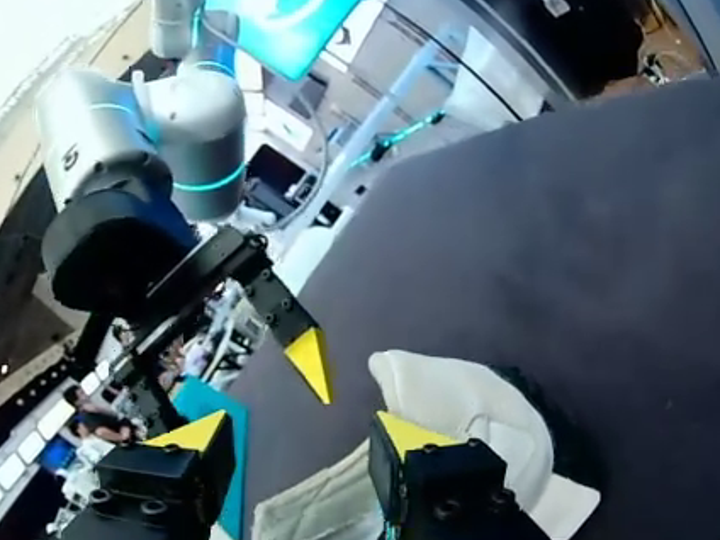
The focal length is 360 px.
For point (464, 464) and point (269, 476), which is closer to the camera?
point (464, 464)

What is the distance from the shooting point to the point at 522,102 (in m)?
1.629

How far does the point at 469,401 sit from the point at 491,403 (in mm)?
10

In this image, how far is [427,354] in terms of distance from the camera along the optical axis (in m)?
0.321

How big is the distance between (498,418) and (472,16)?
1.870m

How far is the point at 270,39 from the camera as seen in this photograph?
1.300m

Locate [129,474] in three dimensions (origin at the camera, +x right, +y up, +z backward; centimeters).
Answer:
(-5.2, -4.9, -6.2)

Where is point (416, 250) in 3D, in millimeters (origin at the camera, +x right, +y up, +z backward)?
(77, 26, -478)

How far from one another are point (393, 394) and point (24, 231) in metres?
6.548

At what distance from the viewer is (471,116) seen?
1971 millimetres

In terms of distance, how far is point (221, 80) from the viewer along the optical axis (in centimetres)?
29.8

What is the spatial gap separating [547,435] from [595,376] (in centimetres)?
7.2

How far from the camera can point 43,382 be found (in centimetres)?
446.0

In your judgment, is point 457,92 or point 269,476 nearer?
point 269,476

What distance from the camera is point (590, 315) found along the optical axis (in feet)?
0.631

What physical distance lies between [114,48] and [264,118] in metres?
2.974

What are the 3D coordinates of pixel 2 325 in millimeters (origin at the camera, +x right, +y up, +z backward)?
(-6110, -948, -3842)

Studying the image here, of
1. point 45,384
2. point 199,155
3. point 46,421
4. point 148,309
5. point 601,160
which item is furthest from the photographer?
point 45,384

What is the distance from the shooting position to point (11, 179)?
3254 mm

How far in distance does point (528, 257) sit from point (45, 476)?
668.5 centimetres

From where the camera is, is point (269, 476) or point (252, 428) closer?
point (269, 476)

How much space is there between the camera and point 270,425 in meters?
0.514

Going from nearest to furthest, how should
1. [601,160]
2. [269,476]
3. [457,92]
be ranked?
[601,160]
[269,476]
[457,92]
